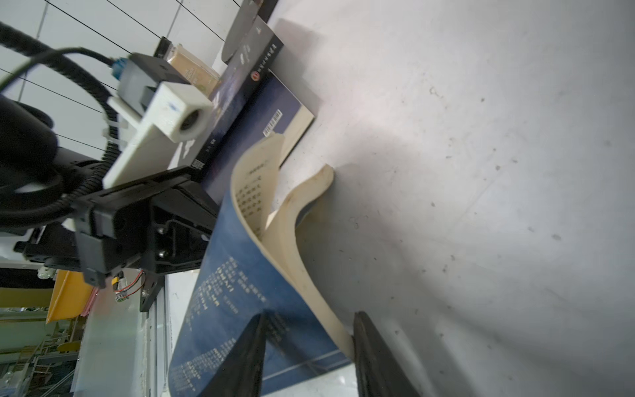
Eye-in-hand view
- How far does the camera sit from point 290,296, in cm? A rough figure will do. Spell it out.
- eight centimetres
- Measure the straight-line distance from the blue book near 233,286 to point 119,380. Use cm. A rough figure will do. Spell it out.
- forty-six centimetres
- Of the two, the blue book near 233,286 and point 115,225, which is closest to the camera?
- the blue book near 233,286
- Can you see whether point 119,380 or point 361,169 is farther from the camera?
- point 119,380
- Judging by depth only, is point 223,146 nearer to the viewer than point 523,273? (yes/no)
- no
